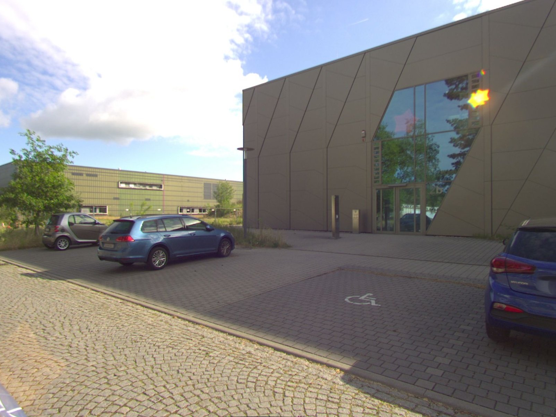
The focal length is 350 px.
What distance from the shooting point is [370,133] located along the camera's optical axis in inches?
753

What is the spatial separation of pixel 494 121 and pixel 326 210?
361 inches

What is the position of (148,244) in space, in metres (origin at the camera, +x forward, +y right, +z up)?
(9.04, -3.43, -0.94)

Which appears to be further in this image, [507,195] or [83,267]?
[507,195]

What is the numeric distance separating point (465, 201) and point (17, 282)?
17.1m

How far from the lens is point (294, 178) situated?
22243 mm

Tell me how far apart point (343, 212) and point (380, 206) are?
220cm

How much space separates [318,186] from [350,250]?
9003 mm

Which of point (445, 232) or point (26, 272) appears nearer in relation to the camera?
point (26, 272)

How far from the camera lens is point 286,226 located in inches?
891

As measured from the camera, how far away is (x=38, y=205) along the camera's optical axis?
16347 mm

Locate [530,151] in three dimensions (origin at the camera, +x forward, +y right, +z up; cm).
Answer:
(1496, 1048, 230)

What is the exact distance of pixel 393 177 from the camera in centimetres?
4173

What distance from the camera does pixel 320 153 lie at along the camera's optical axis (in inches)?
832

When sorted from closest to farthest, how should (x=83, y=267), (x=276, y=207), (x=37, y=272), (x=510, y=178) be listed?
(x=37, y=272)
(x=83, y=267)
(x=510, y=178)
(x=276, y=207)

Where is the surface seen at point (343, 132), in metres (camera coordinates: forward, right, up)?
(20.21, 3.78, 4.23)

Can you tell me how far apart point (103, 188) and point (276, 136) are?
58620mm

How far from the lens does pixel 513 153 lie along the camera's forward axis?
15.3 meters

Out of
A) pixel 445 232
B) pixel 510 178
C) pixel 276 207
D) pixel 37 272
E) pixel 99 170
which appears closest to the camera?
pixel 37 272

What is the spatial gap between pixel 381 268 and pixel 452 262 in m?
2.28

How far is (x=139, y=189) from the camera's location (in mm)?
75805

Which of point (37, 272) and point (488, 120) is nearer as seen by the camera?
point (37, 272)

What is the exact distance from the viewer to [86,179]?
67117mm
